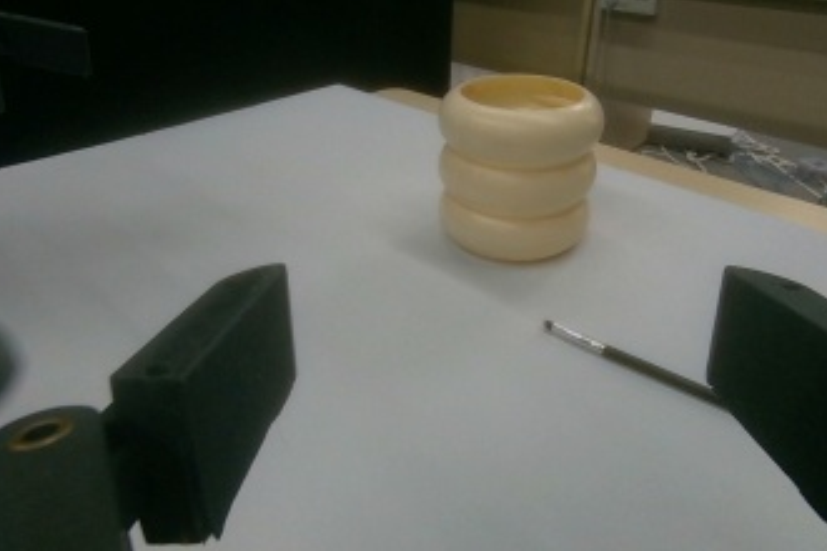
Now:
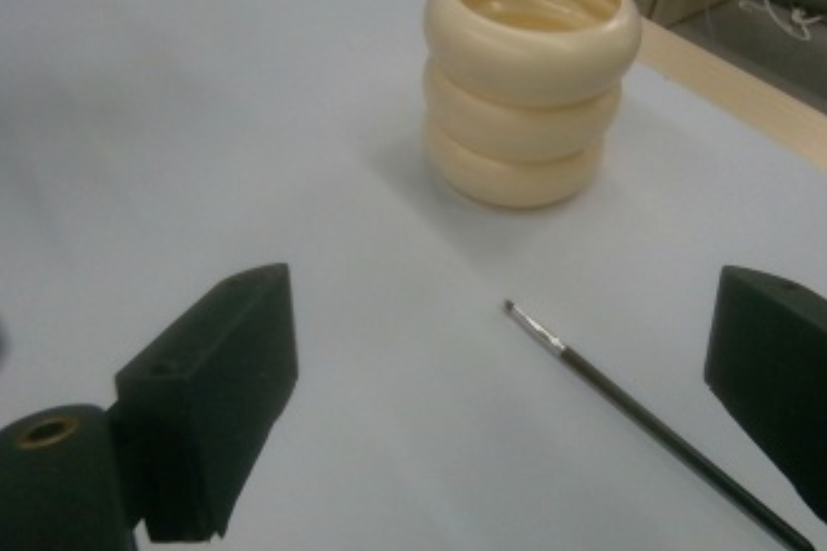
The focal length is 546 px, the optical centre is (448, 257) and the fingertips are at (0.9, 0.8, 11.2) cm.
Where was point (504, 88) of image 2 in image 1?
[509, 155]
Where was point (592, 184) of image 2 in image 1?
[586, 240]
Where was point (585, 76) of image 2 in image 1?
[570, 140]
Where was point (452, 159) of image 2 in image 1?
[470, 226]
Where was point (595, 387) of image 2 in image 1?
[639, 372]
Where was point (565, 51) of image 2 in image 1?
[549, 123]
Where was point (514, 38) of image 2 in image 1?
[510, 117]
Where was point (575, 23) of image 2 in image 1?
[553, 106]
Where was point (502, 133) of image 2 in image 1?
[511, 193]
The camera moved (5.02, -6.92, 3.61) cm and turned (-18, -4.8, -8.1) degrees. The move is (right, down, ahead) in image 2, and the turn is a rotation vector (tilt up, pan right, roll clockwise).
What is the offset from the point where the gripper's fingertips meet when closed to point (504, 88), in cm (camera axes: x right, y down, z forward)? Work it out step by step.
Same point in image 1: (509, 155)
Lens distortion: small
Without the rotation = (509, 155) rotated by (18, 4.8, 8.1) degrees = (595, -28)
Disparity in y = -28 − 88 = -116 px
Pixels from centre = -28 − 257 = -285 px
Depth = (focal length × move down − pixels from centre × move ahead) ÷ disparity = (546 × (-6.92) − (-285) × 3.61) ÷ (-116) = (-3778.32 − (-1028.85)) ÷ (-116) = -2749.47 ÷ (-116) = 23.7 cm
Right of the camera = (x − centre x) × depth ÷ focal length = (504 − 448) × 23.7 ÷ 546 = 2.4 cm
Down from the camera = (y − centre y) × depth ÷ focal length = (88 − 257) × 23.7 ÷ 546 = -7.3 cm
From the fingertips = (right, down, depth) − fingertips = (2.4, -7.3, 23.7) − (0.9, 0.8, 11.2) = (1.5, -8.1, 12.5) cm
Between the fingers? no
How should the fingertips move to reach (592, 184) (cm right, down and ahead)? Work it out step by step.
Same point in image 1: (586, 240)
Lens distortion: small
Without the rotation = (586, 240) rotated by (18, 4.8, 8.1) degrees = (659, 84)
Disparity in y = 84 − 184 = -100 px
Pixels from centre = 84 − 257 = -173 px
Depth = (focal length × move down − pixels from centre × move ahead) ÷ disparity = (546 × (-6.92) − (-173) × 3.61) ÷ (-100) = (-3778.32 − (-624.53)) ÷ (-100) = -3153.79 ÷ (-100) = 31.5 cm
Right of the camera = (x − centre x) × depth ÷ focal length = (592 − 448) × 31.5 ÷ 546 = 8.3 cm
Down from the camera = (y − centre y) × depth ÷ focal length = (184 − 257) × 31.5 ÷ 546 = -4.2 cm
From the fingertips = (right, down, depth) − fingertips = (8.3, -4.2, 31.5) − (0.9, 0.8, 11.2) = (7.4, -5.0, 20.3) cm
Between the fingers? no
